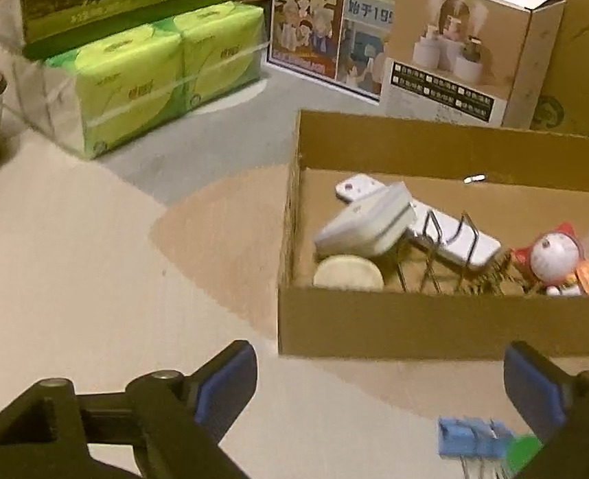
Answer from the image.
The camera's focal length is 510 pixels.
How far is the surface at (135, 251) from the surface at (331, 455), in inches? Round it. Approximately 9 in
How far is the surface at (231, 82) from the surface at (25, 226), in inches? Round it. Approximately 12 in
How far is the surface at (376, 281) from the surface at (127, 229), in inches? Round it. Approximately 8 in
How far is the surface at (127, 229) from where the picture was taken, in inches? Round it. Approximately 16 in
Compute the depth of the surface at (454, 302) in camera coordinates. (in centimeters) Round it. Approximately 28 cm
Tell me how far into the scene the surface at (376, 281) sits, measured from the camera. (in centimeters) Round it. Approximately 31 cm
